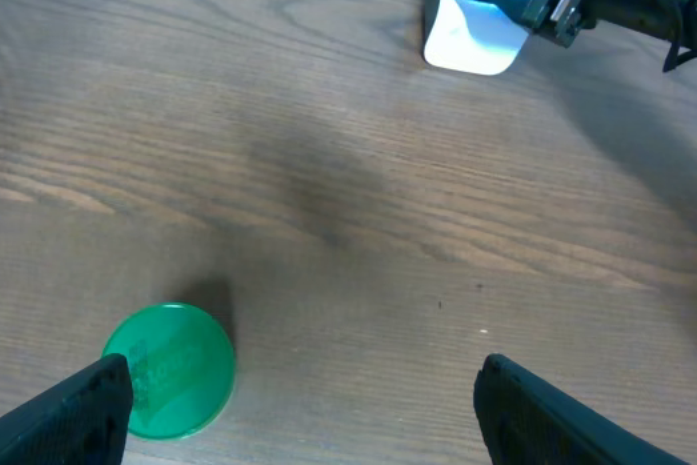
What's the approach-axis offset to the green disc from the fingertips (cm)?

9.5 centimetres.

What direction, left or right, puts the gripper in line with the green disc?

Left.

